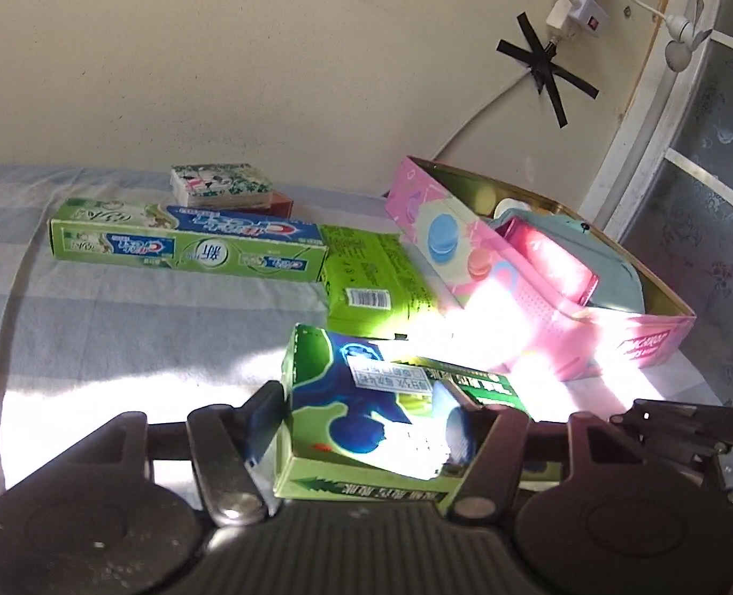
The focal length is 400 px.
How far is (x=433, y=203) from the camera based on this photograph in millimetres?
390

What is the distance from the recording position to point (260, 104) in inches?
15.83

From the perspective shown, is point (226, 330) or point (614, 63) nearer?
point (226, 330)

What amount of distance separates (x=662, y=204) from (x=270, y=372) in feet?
2.484

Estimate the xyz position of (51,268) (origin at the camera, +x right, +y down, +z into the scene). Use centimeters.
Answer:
(-21.4, -2.0, 20.8)

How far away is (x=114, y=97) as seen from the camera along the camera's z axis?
0.328 meters

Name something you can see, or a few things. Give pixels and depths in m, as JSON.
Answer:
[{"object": "pink tin", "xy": [501, 284], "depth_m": 0.300}, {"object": "flat green packet", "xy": [372, 279], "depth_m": 0.281}, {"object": "red pouch", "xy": [554, 263], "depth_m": 0.325}, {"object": "wall", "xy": [260, 76], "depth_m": 0.381}, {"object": "small patterned box", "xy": [223, 186], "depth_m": 0.288}, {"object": "striped bed sheet", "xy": [115, 327], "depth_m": 0.195}]

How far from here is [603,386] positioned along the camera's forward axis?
0.300 m

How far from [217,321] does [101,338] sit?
0.238 feet

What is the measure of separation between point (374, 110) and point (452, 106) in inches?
4.49

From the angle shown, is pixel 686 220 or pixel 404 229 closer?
pixel 404 229

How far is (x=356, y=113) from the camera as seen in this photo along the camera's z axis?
45.0cm

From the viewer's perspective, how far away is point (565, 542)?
49mm

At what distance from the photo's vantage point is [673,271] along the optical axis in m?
0.575

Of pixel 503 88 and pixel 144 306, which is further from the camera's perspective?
pixel 503 88

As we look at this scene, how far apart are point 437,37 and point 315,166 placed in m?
0.230

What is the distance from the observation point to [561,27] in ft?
1.339

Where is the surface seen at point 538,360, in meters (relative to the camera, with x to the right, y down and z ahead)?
(0.126, 0.046, 0.270)
